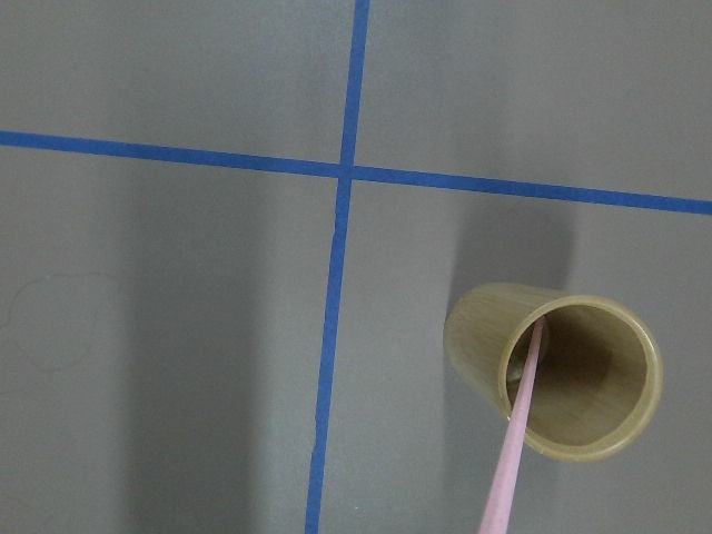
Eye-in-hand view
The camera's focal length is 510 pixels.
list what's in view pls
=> A beige cup, a pink stick and two crossing blue lines on a grey surface.
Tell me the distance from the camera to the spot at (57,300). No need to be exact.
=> roughly 364 mm
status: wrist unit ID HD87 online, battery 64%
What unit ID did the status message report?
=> The wrist unit ID is HD87.
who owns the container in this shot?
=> Can't tell from the photo.
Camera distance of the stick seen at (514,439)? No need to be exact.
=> roughly 224 mm
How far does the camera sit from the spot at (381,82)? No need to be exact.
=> roughly 366 mm
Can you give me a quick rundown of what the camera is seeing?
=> A beige cup is tipped on its side on a grey surface, with its open end facing the lower right. A thin pink stick comes up from the bottom edge and its tip is inside the cup. Two blue lines cross on the surface to the left of the cup.
